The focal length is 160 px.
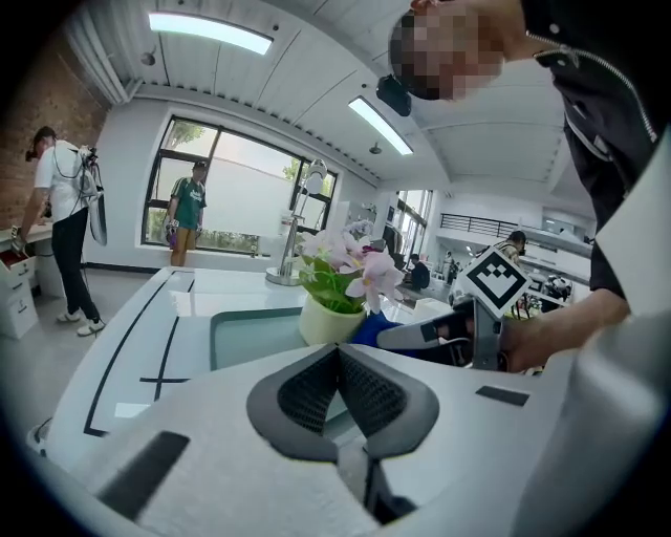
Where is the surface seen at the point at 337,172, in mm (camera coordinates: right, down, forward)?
(21, -2194, 3397)

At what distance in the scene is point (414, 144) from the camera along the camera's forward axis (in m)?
2.09

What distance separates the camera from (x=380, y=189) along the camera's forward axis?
3.94m

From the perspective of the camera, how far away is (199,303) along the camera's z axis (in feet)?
0.90

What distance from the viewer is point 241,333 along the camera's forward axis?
0.772ft

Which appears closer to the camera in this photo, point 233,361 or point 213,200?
point 233,361

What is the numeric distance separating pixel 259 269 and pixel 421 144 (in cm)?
355.6

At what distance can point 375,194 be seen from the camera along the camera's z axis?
4033 millimetres

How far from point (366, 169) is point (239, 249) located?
133.66 inches

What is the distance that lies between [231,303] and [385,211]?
185.27 inches

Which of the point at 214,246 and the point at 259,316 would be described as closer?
the point at 259,316

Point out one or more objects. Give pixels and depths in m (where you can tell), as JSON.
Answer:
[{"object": "cream flower pot", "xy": [329, 321], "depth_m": 0.226}, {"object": "cloth", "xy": [370, 329], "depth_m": 0.211}, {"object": "window", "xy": [239, 193]}]

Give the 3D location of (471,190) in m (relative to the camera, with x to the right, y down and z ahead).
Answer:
(2.660, -1.490, 2.378)

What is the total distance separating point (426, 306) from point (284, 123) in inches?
132.30

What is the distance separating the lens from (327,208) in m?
3.64

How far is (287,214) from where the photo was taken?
100.25 inches

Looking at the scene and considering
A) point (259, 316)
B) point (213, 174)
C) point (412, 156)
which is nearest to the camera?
point (259, 316)

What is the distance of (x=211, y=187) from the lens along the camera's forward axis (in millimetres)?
2120
